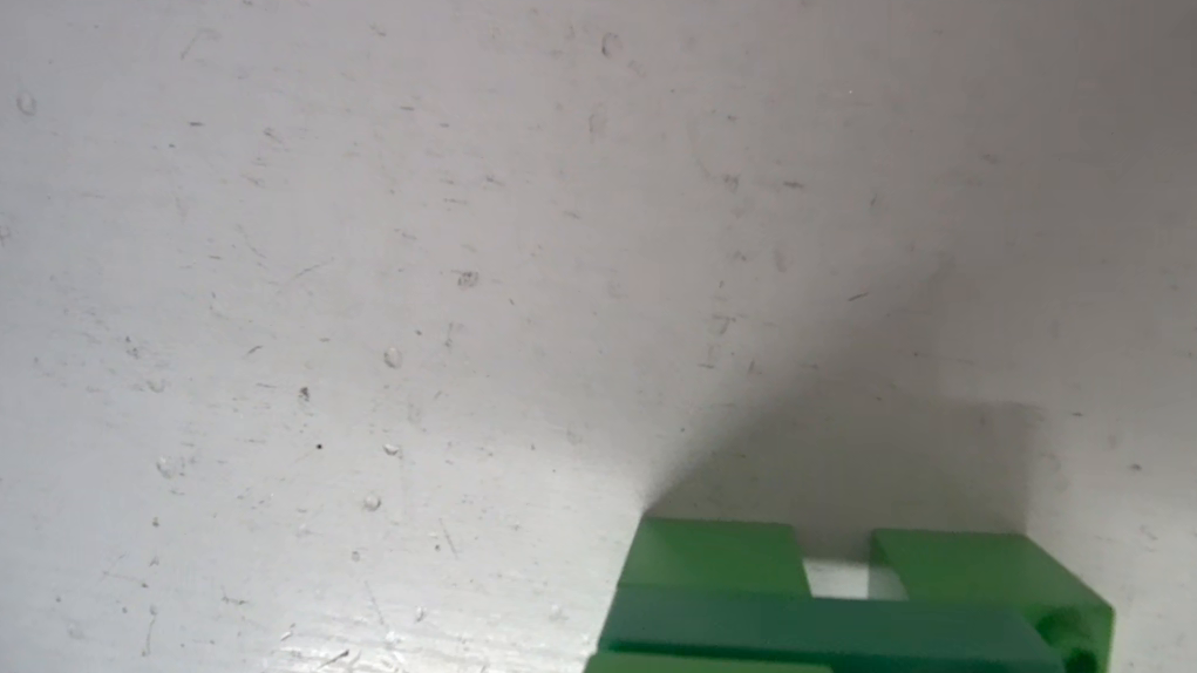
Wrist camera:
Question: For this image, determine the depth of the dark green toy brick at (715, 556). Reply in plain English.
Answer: Estimated at 144 mm.

